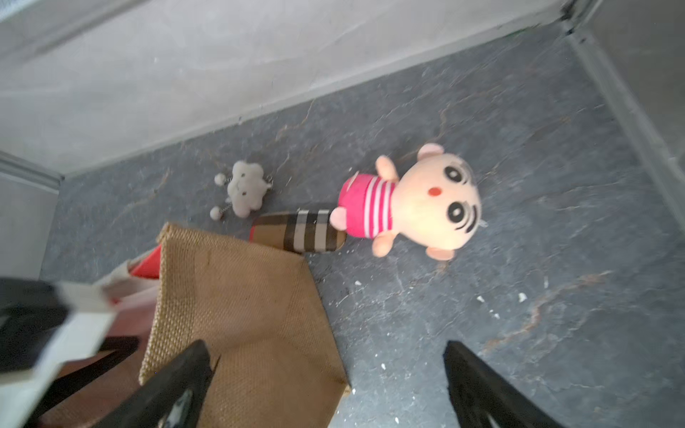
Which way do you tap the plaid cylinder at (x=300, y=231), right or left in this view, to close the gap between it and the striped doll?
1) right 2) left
1)
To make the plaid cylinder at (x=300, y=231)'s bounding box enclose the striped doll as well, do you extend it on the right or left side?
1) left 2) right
2)
